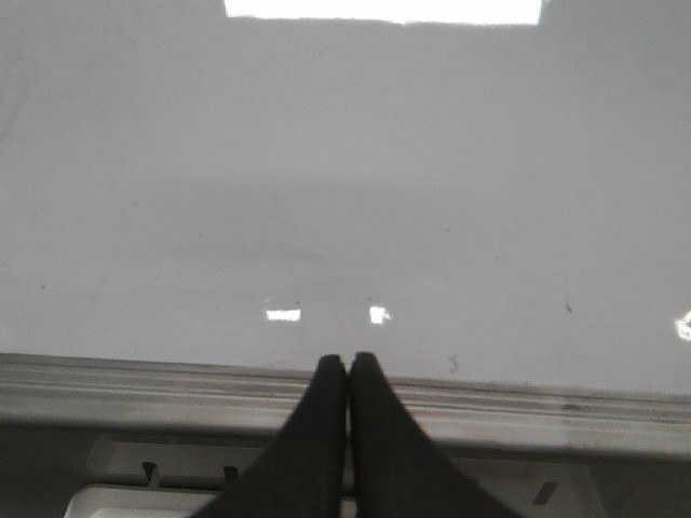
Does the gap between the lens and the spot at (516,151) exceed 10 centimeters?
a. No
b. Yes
b

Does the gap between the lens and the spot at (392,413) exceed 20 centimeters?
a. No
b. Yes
a

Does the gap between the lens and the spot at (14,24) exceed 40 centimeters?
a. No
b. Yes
a

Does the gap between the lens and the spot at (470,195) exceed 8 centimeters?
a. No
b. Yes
b

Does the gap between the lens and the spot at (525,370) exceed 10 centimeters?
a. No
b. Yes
b

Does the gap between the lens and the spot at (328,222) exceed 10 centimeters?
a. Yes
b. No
a

